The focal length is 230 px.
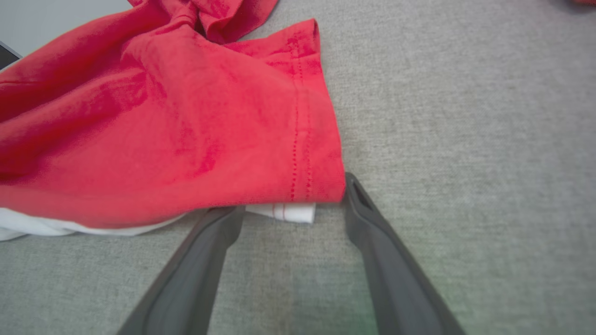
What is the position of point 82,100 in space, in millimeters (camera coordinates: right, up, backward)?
(-144, 43, -149)

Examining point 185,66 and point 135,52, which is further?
point 135,52

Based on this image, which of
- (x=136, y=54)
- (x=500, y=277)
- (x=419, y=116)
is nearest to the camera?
(x=500, y=277)

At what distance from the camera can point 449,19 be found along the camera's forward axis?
135mm

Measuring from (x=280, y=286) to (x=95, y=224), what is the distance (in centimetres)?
10.2

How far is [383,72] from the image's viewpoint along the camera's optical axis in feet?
0.412

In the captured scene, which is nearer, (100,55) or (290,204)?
(290,204)

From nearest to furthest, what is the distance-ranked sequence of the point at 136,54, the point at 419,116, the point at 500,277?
the point at 500,277
the point at 419,116
the point at 136,54

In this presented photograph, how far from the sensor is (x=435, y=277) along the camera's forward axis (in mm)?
81

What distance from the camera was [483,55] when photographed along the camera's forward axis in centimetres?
11.7

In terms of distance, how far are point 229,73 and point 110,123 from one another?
3.77 inches

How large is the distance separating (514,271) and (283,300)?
85 millimetres

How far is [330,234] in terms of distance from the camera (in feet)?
0.313

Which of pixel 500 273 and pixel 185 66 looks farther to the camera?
pixel 185 66

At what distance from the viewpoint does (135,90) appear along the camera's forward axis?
15.5cm

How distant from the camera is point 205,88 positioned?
0.122 metres

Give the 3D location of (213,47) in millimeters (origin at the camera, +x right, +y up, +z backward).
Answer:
(-51, 73, -142)

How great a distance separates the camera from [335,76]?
0.434ft

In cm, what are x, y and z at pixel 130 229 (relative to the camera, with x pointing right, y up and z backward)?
(-8.5, -3.3, -11.6)

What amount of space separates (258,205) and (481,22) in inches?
6.49

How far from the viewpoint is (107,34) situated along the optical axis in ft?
0.533

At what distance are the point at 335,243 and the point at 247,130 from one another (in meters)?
0.066

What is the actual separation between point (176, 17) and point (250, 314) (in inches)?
7.21
